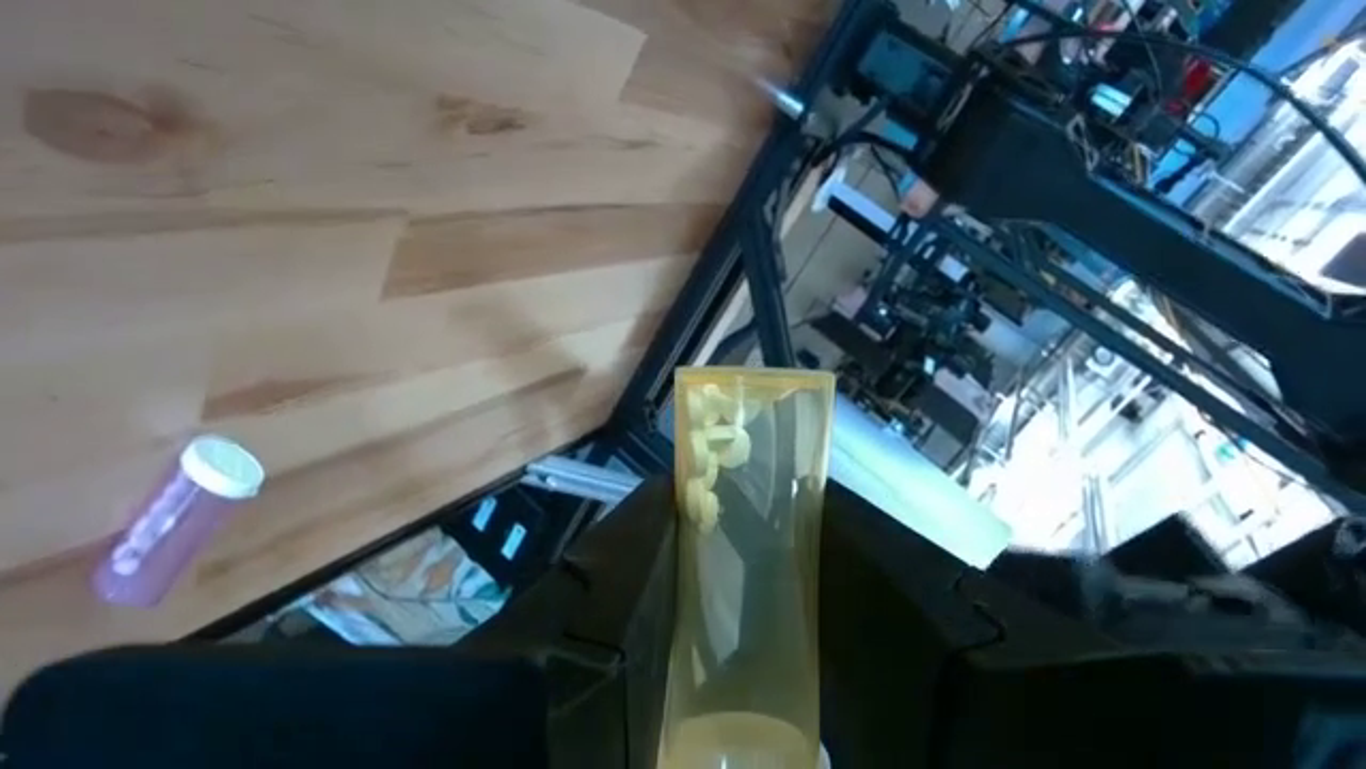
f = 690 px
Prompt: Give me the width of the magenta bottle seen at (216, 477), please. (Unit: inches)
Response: 1.0in

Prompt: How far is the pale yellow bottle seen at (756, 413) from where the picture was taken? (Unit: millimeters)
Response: 96mm

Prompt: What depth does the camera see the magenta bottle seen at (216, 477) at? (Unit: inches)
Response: 9.6in

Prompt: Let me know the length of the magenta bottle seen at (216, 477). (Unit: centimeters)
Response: 8.0cm

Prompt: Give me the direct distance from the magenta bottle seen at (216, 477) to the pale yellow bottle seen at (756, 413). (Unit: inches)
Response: 9.1in

